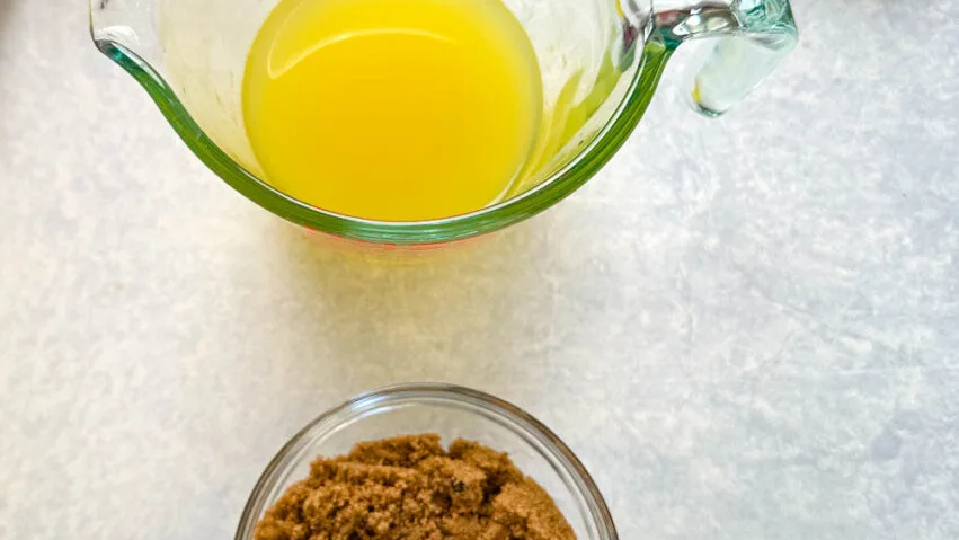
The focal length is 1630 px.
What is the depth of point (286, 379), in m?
0.490
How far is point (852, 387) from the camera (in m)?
0.495
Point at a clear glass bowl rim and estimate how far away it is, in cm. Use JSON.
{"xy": [539, 442], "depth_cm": 46.8}
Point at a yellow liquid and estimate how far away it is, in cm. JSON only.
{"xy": [392, 91], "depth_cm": 46.5}
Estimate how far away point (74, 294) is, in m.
0.495
